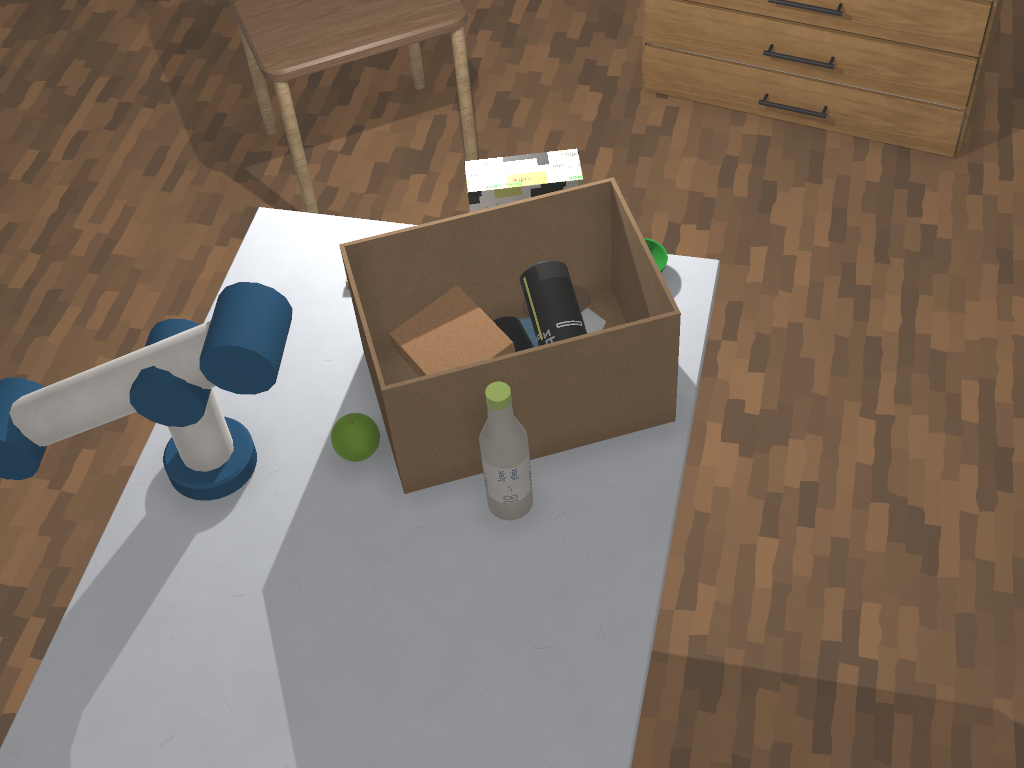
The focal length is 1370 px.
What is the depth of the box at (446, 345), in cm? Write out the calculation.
True size ≈ 11.9 cm
Edges: (414, 369), (487, 317)
Apparent size = √((487 − 414)² + (369 − 317)²) = 90 px
Distance = focal length × true size ÷ apparent size = 1370 × 11.9 ÷ 90 = 181.1 cm
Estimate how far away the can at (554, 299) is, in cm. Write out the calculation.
True size ≈ 6.4 cm
Edges: (528, 307), (575, 294)
Apparent size = √((575 − 528)² + (307 − 294)²) = 49 px
Distance = focal length × true size ÷ apparent size = 1370 × 6.4 ÷ 49 = 178.9 cm
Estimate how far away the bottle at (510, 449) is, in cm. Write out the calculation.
True size ≈ 5.8 cm
Edges: (481, 453), (528, 448)
Apparent size = √((528 − 481)² + (453 − 448)²) = 47 px
Distance = focal length × true size ÷ apparent size = 1370 × 5.8 ÷ 47 = 169.1 cm
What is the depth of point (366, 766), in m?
1.578
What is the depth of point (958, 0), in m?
2.790
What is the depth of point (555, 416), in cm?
177.8
